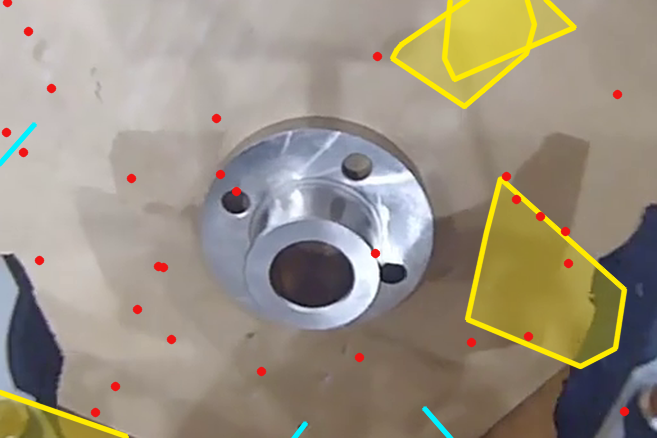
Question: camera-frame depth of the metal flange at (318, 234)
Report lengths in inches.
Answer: Roughly 5.4in.

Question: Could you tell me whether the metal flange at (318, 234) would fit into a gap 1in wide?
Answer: No.

